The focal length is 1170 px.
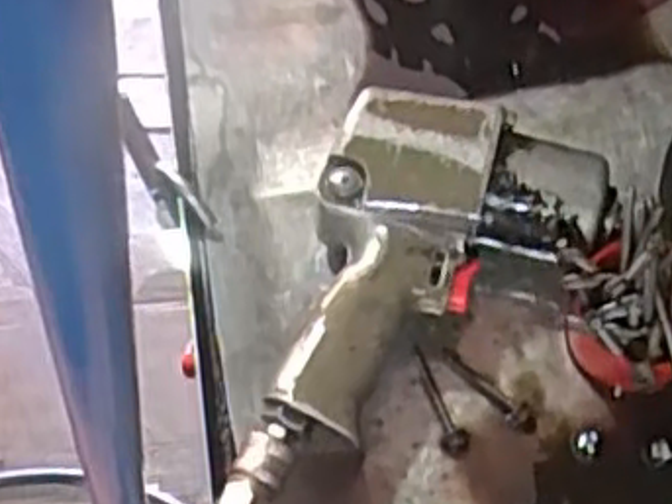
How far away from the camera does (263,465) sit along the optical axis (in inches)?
20.11

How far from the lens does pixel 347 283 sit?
54.9 centimetres

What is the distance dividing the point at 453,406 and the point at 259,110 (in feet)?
0.648

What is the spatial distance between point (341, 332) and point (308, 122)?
16.1 cm

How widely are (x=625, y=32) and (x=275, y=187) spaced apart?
23.6 centimetres

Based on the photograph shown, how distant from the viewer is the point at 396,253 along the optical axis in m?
0.552

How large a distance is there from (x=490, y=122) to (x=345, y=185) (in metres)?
0.076

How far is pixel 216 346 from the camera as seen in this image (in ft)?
1.902

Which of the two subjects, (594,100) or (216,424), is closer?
(216,424)

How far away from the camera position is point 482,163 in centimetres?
55.6

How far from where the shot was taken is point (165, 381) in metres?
1.444

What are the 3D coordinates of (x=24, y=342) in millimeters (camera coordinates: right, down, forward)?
(-392, 114, 1502)

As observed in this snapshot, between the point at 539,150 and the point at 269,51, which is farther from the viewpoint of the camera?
the point at 269,51

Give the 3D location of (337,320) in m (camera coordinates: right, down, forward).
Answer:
(0.001, 0.031, 0.535)

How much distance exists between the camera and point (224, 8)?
2.201 feet

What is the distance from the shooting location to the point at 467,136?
0.558 m

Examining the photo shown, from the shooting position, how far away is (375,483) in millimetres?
560

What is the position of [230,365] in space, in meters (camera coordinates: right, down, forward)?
(-0.051, 0.056, 0.577)

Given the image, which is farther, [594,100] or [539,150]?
[594,100]

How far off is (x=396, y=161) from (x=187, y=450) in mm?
963

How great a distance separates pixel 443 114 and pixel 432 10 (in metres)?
0.212
